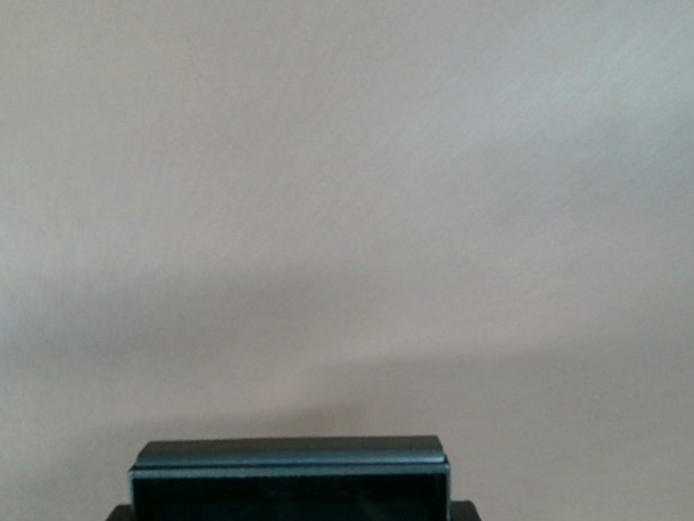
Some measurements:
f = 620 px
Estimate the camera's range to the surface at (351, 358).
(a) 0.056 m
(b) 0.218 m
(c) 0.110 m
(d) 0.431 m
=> b
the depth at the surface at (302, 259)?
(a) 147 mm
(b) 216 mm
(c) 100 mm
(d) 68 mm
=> b
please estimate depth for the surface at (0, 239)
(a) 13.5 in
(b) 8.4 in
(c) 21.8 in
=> b
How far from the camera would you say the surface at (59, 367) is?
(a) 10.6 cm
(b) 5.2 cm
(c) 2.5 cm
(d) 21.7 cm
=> d
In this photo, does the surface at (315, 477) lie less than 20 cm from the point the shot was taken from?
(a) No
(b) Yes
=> b
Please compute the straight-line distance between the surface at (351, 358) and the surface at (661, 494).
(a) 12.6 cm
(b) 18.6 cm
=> a
